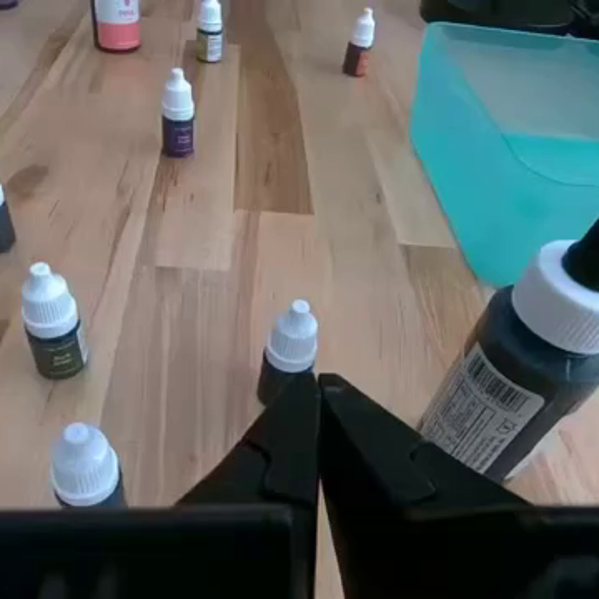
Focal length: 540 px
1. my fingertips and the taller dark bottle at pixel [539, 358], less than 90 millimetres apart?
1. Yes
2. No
1.
